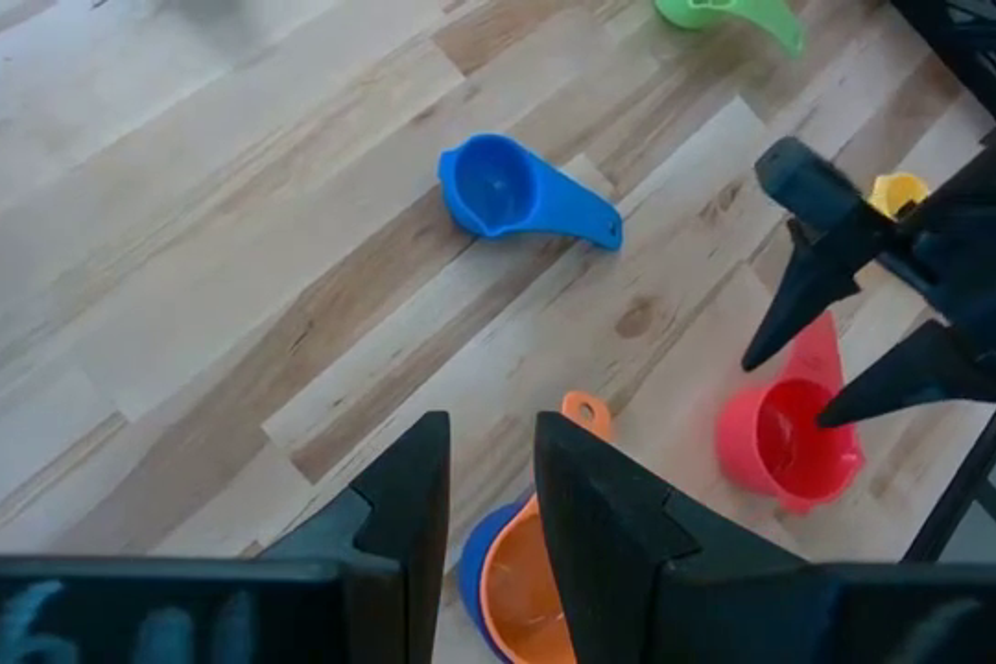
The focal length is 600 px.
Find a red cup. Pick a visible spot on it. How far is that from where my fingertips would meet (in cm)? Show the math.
Where the fingertips would meet: pixel (500, 441), depth ~ 11.0 cm
Red cup: pixel (792, 460), depth ~ 39.0 cm
Ahead = object depth - fingertip depth = 39.0 - 11.0 = 28.0 cm
Right of the fingertips ~ 21.8 cm
Down from the fingertips ~ 6.2 cm
Total distance = sqrt(ahead**2 + right**2 + down**2) = sqrt(28.0**2 + 21.8**2 + 6.2**2) = 36.0 cm
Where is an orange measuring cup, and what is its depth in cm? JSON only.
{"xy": [517, 589], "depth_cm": 33.5}
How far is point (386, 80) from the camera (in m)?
0.390
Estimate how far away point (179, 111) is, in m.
0.354
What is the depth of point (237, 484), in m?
0.323
